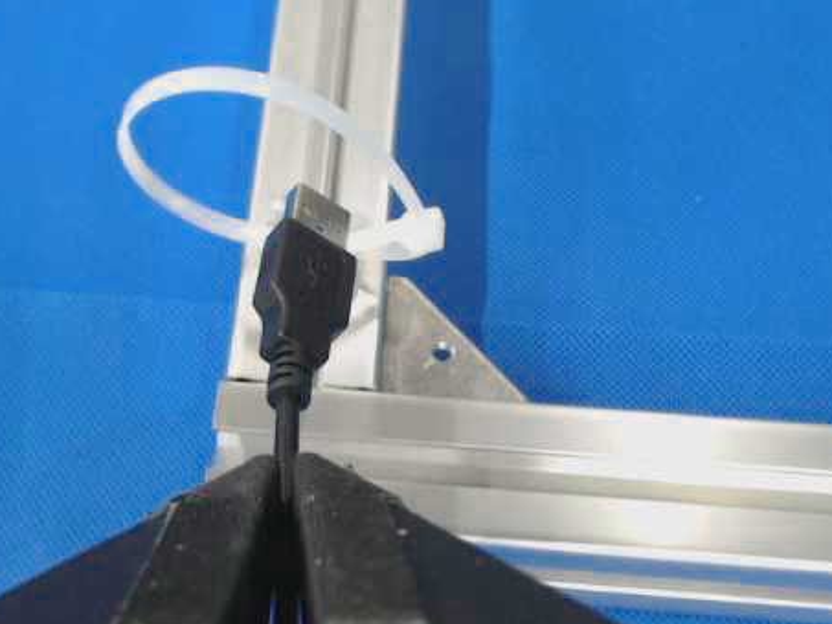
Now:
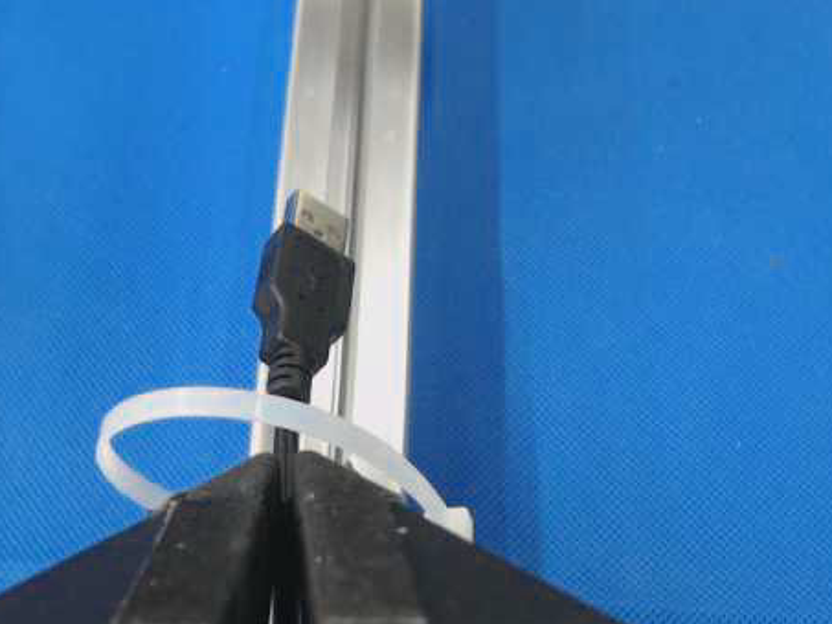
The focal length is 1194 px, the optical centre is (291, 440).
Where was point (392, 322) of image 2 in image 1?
[384, 77]
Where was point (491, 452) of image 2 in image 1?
[474, 206]
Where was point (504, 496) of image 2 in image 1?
[484, 241]
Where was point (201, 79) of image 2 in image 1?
out of view
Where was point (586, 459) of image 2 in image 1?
[559, 212]
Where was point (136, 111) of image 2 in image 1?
out of view
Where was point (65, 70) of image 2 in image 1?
out of view
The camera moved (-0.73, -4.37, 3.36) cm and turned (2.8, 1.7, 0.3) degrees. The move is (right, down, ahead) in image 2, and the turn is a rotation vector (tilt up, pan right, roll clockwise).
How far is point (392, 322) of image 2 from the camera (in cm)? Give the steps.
Match in image 1: (384, 77)
Lens distortion: small
Corrected for the turn = (384, 77) rotated by (-2.8, -1.7, -0.3) degrees = (346, 140)
Parallax in y = 140 - 322 = -182 px
Pixels from centre = 140 - 440 = -300 px
Depth = (focal length * move down - pixels from centre * move ahead) / parallax = (1194 * (-4.37) - (-300) * 3.36) / (-182) = (-5217.78 - (-1008)) / (-182) = -4209.78 / (-182) = 23.1 cm
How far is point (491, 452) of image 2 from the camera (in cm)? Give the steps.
Match in image 1: (474, 206)
Lens distortion: small
Corrected for the turn = (474, 206) rotated by (-2.8, -1.7, -0.3) degrees = (435, 266)
Parallax in y = 266 - 452 = -186 px
Pixels from centre = 266 - 440 = -174 px
Depth = (focal length * move down - pixels from centre * move ahead) / parallax = (1194 * (-4.37) - (-174) * 3.36) / (-186) = (-5217.78 - (-584.64)) / (-186) = -4633.14 / (-186) = 24.9 cm
